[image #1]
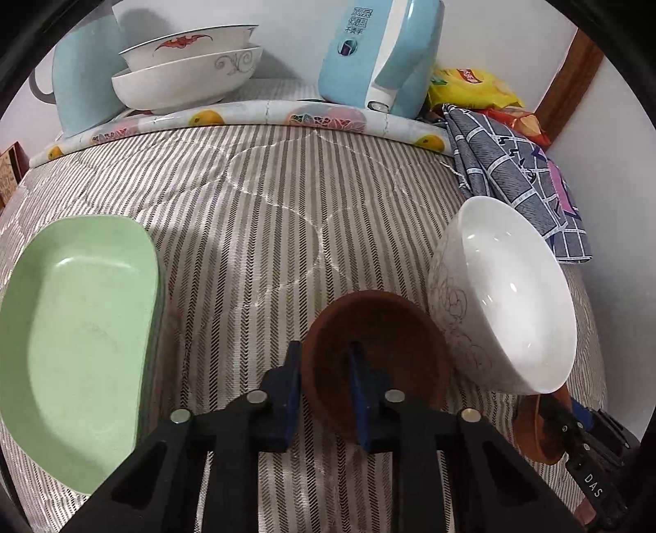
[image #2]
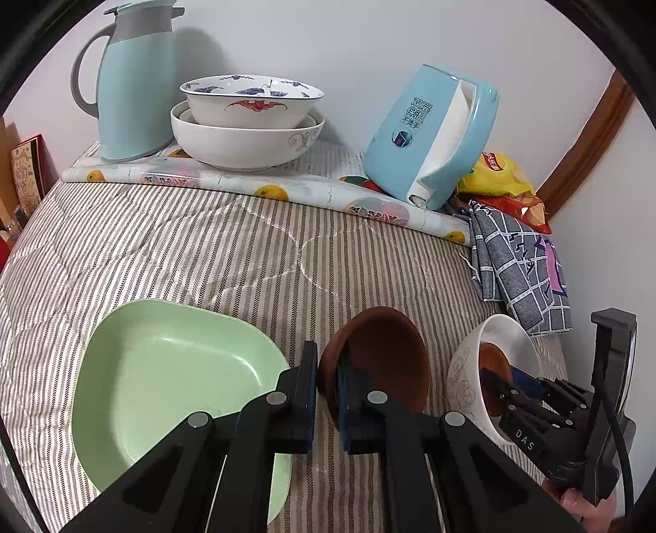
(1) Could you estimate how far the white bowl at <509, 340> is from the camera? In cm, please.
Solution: Looks like 20.4 centimeters.
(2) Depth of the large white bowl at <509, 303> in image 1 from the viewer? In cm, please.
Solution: It's about 14.7 centimeters away.
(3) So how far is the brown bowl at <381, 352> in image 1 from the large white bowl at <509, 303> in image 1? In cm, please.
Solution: Around 11.0 centimeters, point to point.
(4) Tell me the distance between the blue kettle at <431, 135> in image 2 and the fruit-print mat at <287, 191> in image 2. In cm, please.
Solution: Around 18.8 centimeters, point to point.
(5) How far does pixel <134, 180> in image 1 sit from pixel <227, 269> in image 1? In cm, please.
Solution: It comes to 13.7 centimeters.
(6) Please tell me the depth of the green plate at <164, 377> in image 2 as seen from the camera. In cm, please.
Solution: That's 13.7 centimeters.
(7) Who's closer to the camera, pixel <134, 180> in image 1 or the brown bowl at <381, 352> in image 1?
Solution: The brown bowl at <381, 352> in image 1, by the look of it.
